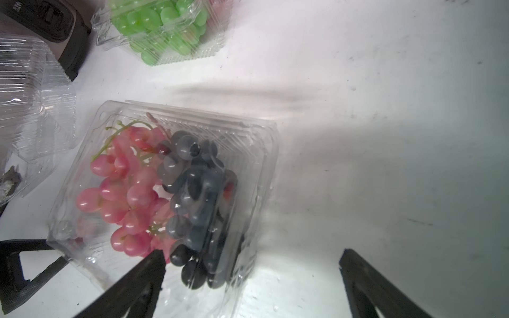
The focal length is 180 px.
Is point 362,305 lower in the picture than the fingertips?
yes
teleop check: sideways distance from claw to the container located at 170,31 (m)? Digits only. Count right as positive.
-0.087
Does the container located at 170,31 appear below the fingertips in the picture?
no
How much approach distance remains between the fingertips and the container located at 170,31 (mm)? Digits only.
156
